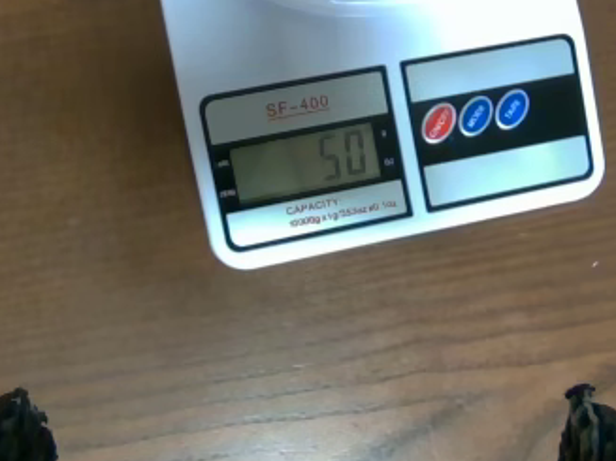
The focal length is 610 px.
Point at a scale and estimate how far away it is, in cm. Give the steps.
Location: (377, 49)
Edge pixels: (178, 79), (575, 2)
Size in the image = √((575 - 178)² + (79 - 2)²) = 404 px
Real size ≈ 15.0 cm
Depth = focal length × real size / size in the image = 610 × 15.0 / 404 = 22.6 cm
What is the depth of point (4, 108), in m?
0.224
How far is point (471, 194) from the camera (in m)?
0.225
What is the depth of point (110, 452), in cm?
21.9
